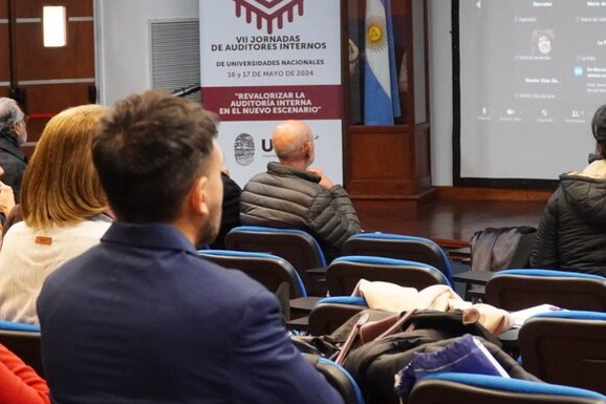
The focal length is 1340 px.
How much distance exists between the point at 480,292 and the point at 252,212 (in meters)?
1.06

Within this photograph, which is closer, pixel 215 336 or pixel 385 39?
pixel 215 336

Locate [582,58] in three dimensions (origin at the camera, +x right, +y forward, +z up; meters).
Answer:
(2.23, 10.70, 1.14)

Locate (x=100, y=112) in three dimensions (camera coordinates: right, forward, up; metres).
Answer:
(-0.55, 3.65, 0.24)

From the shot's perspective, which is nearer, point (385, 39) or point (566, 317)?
point (566, 317)

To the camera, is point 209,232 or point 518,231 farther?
point 518,231

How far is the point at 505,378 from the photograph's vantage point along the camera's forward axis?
8.89ft

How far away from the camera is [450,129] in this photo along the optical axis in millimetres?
11290

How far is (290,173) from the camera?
5.90 metres

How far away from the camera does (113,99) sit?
10.9 meters

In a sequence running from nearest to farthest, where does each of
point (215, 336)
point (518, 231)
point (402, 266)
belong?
point (215, 336)
point (402, 266)
point (518, 231)

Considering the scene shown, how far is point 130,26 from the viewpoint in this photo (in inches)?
426

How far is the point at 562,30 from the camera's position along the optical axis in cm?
1072

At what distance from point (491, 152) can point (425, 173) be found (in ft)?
1.94

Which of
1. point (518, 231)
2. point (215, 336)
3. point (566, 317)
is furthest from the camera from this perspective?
point (518, 231)

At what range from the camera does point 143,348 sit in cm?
211

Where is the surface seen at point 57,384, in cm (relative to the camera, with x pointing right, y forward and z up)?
(-41, 224, -31)

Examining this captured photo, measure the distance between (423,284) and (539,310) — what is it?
2.75 ft

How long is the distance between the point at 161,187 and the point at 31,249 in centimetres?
155

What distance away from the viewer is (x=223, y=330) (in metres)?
2.06

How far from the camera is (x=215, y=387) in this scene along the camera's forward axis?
6.89 ft

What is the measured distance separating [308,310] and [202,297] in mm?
2164

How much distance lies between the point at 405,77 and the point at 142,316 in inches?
344
